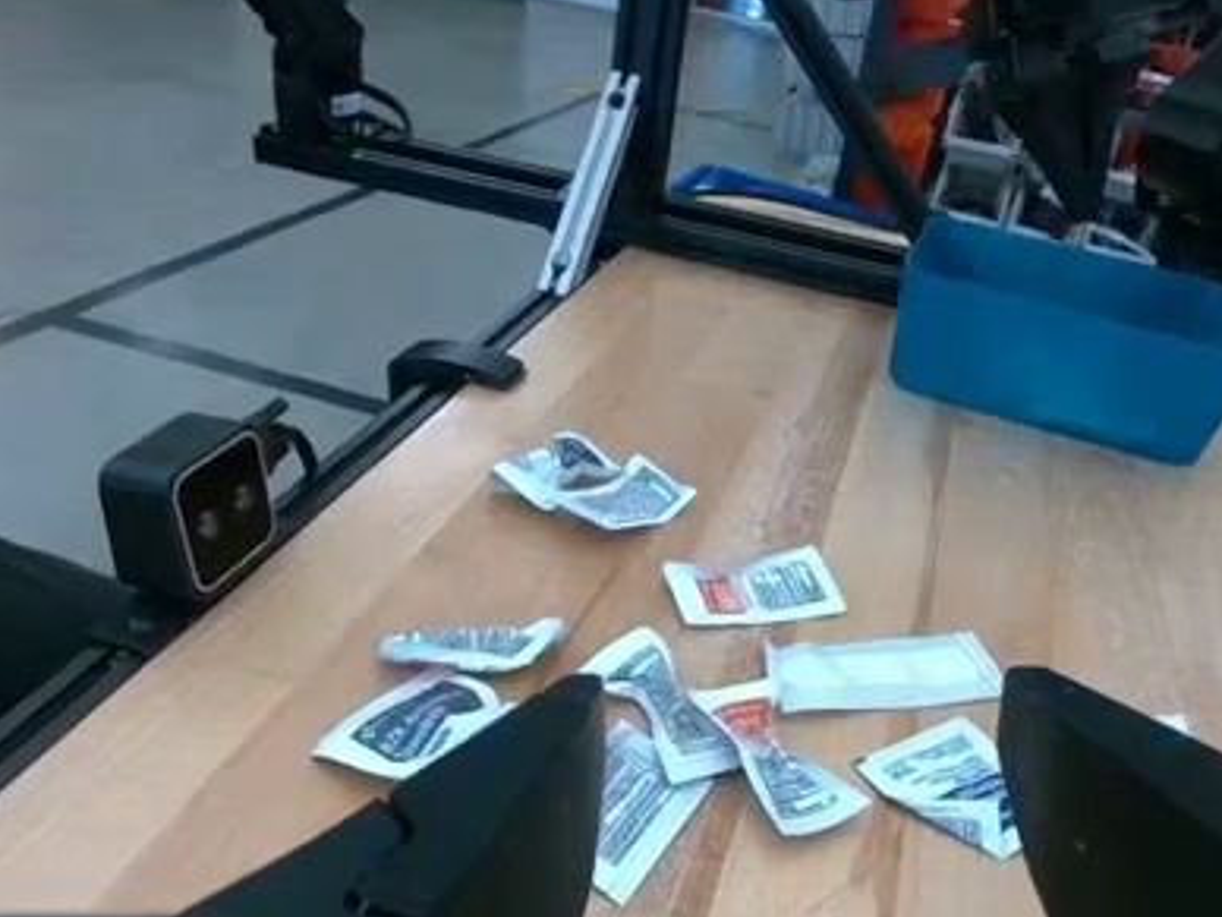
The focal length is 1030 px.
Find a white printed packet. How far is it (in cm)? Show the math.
Pixel: (439, 707)
Edges: (349, 765), (480, 683)
Apparent size = √((480 − 349)² + (765 − 683)²) = 155 px
True size ≈ 4.5 cm
Distance from the camera = focal length × true size / apparent size = 1030 × 4.5 / 155 = 29.9 cm
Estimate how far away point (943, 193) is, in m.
2.079
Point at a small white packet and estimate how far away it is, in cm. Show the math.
Pixel: (782, 590)
Edges: (674, 598), (834, 579)
Apparent size = √((834 − 674)² + (598 − 579)²) = 161 px
True size ≈ 6.3 cm
Distance from the camera = focal length × true size / apparent size = 1030 × 6.3 / 161 = 40.3 cm
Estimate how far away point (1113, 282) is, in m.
0.601
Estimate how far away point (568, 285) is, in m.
0.604
